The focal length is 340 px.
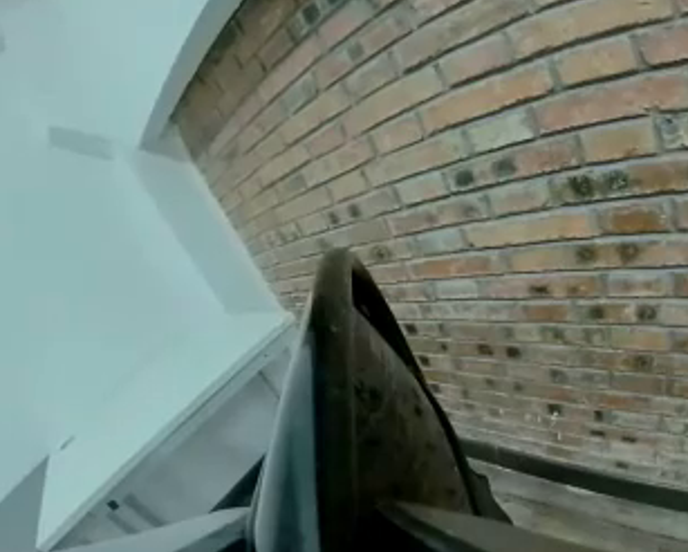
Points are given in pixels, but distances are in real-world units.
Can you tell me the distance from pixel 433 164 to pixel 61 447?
1.316 m

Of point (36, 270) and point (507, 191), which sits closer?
point (507, 191)

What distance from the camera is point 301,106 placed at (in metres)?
0.733

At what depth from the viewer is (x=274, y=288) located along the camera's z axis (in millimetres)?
1256

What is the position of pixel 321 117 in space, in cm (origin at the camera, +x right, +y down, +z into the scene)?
(-4.5, -34.4, 71.7)

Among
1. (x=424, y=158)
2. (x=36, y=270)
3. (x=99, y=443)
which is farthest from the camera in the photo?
(x=36, y=270)

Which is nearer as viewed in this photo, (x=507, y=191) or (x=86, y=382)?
(x=507, y=191)

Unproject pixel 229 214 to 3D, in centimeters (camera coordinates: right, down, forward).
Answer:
(-40.1, -22.7, 117.0)

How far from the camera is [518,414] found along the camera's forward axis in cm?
78.2

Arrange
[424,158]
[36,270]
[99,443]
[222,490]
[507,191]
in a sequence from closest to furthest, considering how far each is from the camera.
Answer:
[507,191] < [424,158] < [99,443] < [36,270] < [222,490]

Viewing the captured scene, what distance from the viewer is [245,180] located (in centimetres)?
100.8

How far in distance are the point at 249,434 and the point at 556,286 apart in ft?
4.048

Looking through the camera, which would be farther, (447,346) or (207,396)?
(447,346)

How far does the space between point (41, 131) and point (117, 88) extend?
31.6 centimetres

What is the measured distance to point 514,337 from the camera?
27.10 inches

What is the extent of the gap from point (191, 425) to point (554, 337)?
2.593 feet

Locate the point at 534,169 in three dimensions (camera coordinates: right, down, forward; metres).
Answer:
(0.302, -0.177, 0.507)

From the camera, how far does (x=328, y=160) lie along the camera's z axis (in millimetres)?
770

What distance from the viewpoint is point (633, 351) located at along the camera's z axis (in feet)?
1.688

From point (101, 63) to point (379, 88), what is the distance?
0.904 m

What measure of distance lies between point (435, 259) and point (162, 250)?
897mm

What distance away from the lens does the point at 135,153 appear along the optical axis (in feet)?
3.365

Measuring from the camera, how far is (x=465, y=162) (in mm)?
580
